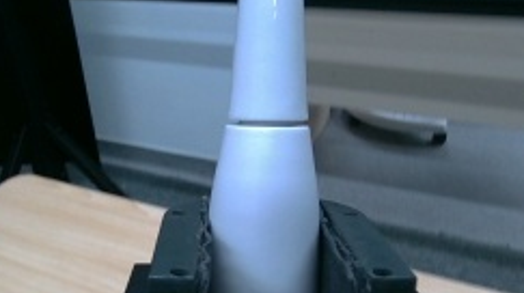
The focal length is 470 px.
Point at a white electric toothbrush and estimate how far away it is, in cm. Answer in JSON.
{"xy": [264, 250], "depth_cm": 9.0}
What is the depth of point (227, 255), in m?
0.09
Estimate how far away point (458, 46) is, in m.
1.18
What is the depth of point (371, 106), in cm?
135.6
